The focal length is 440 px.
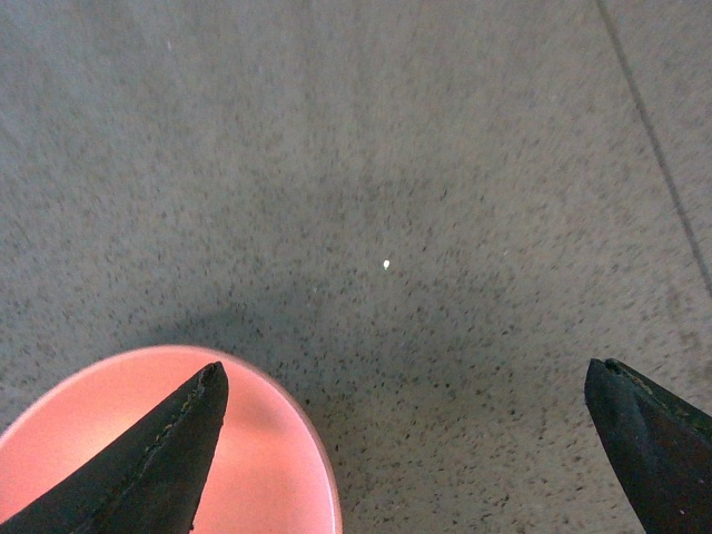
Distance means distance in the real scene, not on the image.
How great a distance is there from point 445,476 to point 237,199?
0.622 ft

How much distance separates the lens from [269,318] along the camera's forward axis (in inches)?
9.19

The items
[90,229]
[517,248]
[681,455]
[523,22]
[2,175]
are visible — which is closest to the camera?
[681,455]

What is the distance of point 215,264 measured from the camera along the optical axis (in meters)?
0.250

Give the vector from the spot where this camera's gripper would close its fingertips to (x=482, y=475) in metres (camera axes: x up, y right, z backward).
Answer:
(-0.067, 0.048, -0.093)

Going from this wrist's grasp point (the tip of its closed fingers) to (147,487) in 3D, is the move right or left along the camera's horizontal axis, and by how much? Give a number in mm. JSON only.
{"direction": "left", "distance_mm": 41}

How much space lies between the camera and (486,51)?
309 millimetres

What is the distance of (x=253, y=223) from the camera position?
0.855 feet

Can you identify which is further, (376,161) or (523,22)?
(523,22)

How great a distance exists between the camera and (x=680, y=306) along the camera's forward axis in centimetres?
22.1

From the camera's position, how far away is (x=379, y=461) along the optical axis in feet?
0.655

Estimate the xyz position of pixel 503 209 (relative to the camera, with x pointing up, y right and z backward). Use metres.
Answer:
(0.036, 0.084, -0.252)

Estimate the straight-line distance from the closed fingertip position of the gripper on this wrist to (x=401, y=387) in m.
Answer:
0.118

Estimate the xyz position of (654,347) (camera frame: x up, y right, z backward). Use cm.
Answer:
(-3.7, 14.5, -21.3)

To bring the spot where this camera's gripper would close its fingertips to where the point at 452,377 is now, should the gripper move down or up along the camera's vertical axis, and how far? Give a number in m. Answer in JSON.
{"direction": "down", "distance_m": 0.028}

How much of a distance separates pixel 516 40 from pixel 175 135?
0.247m

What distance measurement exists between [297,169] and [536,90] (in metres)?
0.166

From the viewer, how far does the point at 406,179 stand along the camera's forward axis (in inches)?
10.49

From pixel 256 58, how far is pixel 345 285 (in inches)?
7.68

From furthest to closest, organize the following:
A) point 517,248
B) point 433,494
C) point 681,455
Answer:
1. point 517,248
2. point 433,494
3. point 681,455

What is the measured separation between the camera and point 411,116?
0.288 metres

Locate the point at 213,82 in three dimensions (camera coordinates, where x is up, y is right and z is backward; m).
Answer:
(0.135, -0.102, -0.314)

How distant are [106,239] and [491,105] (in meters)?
0.255

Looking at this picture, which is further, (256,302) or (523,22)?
(523,22)

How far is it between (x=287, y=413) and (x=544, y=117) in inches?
9.48

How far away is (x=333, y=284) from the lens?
0.785ft

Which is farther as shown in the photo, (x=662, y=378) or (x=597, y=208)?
(x=597, y=208)
